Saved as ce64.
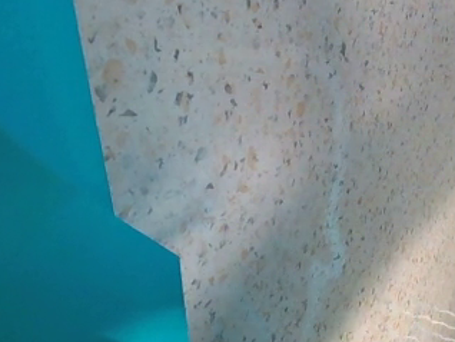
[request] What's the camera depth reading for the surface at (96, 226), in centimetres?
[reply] 8.7 cm.
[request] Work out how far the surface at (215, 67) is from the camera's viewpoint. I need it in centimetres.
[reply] 11.0 cm.
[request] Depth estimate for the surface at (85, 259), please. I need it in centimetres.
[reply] 8.5 cm.
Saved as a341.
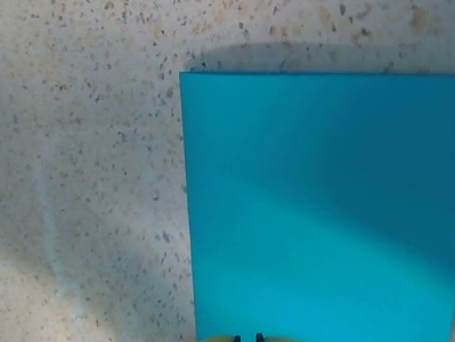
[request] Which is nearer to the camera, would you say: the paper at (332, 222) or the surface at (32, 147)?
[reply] The paper at (332, 222).
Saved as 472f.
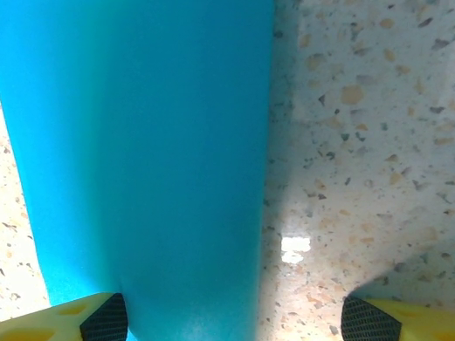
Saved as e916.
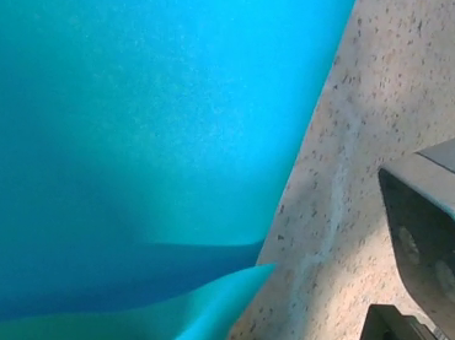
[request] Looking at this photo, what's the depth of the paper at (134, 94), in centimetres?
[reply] 8.5 cm.
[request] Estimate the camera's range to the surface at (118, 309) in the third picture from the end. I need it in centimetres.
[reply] 22.5 cm.
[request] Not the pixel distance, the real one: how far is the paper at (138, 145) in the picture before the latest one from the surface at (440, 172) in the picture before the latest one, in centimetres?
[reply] 7.0 cm.
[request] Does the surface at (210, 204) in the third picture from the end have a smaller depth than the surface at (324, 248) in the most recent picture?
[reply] Yes.
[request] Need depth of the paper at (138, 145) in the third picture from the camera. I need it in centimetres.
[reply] 8.8 cm.
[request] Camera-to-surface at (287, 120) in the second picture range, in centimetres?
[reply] 12.3 cm.
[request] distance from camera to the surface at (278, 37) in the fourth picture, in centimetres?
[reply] 11.5 cm.
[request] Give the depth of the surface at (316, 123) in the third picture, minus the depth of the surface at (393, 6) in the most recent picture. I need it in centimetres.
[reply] -9.1 cm.
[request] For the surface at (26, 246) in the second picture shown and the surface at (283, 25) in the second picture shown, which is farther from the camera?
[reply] The surface at (26, 246) in the second picture shown.
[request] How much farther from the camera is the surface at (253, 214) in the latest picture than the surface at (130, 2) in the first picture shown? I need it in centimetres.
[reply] 4.1 cm.
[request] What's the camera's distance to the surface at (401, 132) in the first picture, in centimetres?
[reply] 21.8 cm.
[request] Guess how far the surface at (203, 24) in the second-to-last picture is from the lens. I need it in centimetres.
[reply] 7.3 cm.
